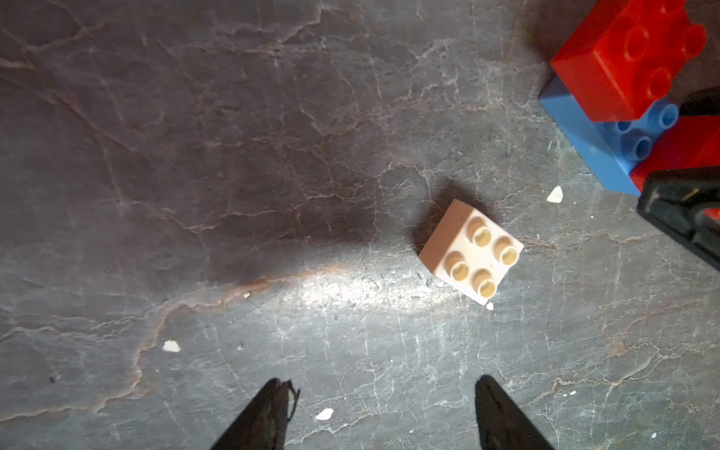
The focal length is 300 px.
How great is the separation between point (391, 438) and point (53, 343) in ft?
0.532

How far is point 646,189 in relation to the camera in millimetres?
92

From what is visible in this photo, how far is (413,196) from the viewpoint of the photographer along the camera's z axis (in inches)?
5.26

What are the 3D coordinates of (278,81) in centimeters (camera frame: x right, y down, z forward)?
(-3.0, -5.0, 11.4)

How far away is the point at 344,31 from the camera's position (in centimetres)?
11.3

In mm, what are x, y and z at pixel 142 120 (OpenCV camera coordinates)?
(-77, -35, 111)

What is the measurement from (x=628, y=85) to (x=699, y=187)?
3.7 centimetres

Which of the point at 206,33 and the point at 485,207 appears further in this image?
the point at 485,207

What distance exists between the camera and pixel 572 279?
16.0cm

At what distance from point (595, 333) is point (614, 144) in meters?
0.115

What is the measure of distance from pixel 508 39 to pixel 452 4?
0.091 feet

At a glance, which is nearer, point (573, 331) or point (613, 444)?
point (573, 331)

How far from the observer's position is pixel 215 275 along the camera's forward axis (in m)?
0.129

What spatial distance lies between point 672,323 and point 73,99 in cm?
32.9

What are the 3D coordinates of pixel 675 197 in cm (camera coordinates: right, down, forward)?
(10.1, -0.8, 8.8)

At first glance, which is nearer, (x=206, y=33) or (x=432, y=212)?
(x=206, y=33)

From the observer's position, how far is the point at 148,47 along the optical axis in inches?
4.17

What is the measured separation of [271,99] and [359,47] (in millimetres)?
38

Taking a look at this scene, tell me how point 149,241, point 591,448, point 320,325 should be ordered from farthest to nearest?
point 591,448
point 320,325
point 149,241

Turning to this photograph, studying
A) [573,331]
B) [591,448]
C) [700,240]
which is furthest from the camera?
[591,448]

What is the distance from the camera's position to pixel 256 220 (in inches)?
4.96

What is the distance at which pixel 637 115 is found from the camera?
9.6 centimetres

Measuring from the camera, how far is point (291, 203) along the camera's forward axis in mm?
126
